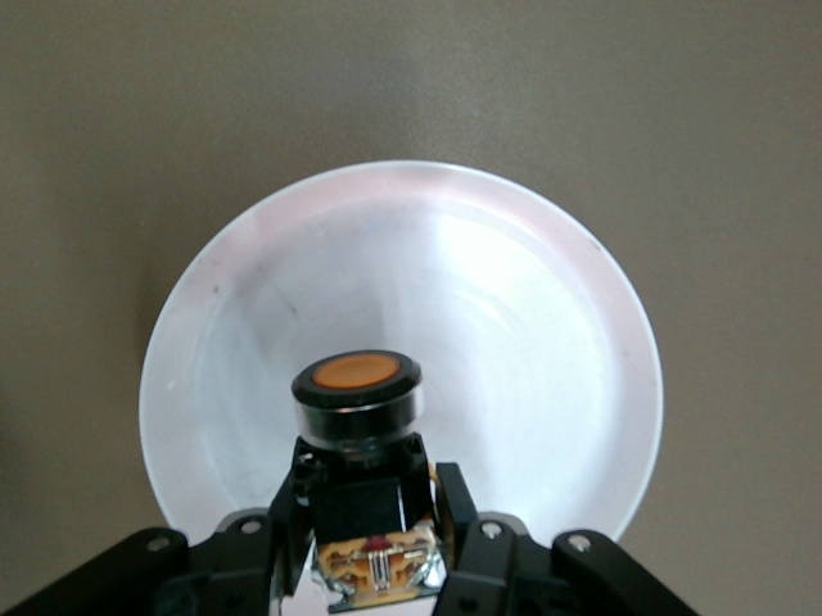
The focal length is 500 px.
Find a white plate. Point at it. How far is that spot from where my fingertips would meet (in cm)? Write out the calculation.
Where the fingertips would meet: pixel (381, 490), depth ≈ 16.4 cm
White plate: pixel (446, 266), depth ≈ 17.4 cm
Forward = object depth − fingertip depth = 17.4 − 16.4 = 1.0 cm
Right of the fingertips ≈ 2.2 cm
Down from the fingertips ≈ -7.5 cm
Distance = √(forward² + right² + down²) = √(1.0² + 2.2² + (-7.5)²) = 7.9 cm
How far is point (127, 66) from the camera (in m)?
0.16
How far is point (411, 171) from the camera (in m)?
0.16
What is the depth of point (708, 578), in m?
0.21
